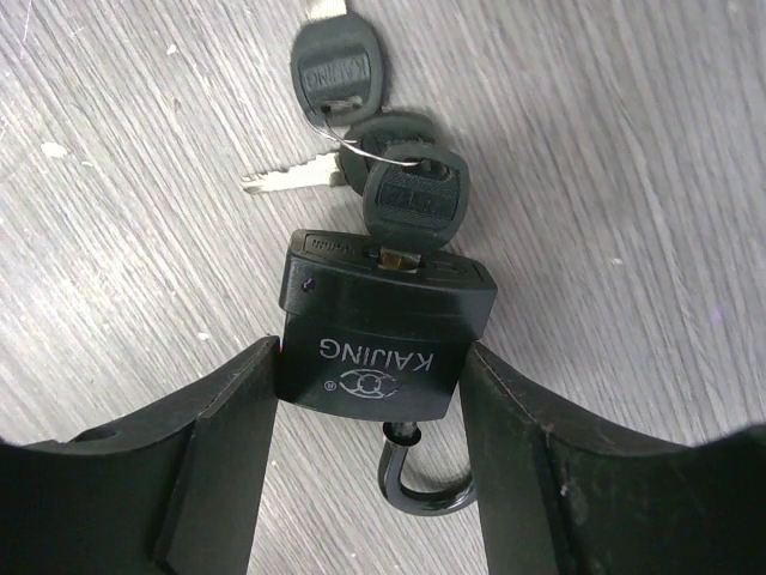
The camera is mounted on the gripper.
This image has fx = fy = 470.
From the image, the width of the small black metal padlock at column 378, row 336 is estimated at 2 inches.
